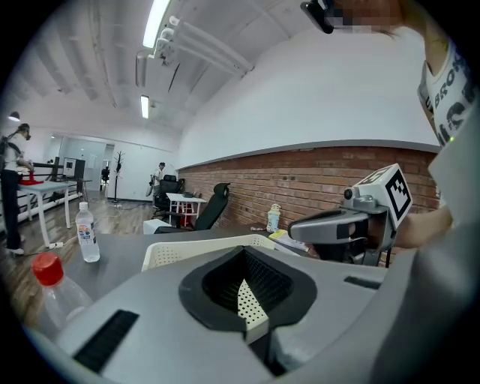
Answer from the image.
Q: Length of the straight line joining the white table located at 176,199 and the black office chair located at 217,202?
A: around 91.3 centimetres
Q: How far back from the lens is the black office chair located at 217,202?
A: around 120.2 centimetres
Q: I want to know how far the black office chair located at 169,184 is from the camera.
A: around 282.1 centimetres
